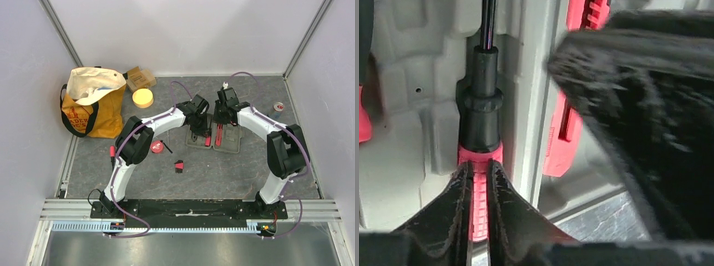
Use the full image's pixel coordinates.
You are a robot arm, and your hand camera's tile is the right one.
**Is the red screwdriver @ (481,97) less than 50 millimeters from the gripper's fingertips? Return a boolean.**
True

